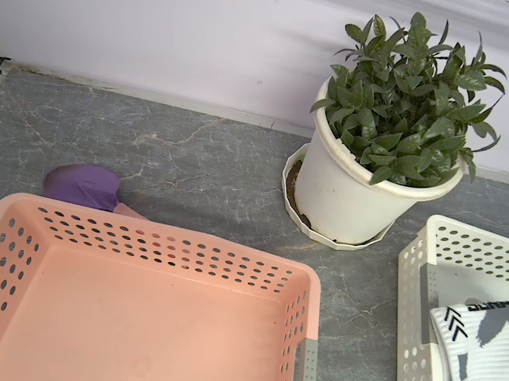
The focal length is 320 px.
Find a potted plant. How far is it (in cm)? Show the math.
Pixel: (390, 154)
Opposite edges: (316, 100), (474, 166)
Apparent size = √((474 − 316)² + (166 − 100)²) = 171 px
Real size ≈ 16.4 cm
Distance = focal length × real size ÷ apparent size = 320 × 16.4 ÷ 171 = 30.7 cm
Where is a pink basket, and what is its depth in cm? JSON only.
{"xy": [154, 315], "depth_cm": 33.9}
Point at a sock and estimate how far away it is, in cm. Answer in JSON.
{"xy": [491, 335], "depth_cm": 32.1}
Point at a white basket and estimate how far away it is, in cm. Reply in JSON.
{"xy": [460, 262], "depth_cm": 43.8}
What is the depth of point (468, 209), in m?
0.51
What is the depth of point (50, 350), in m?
0.31
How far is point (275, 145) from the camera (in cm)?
48.7
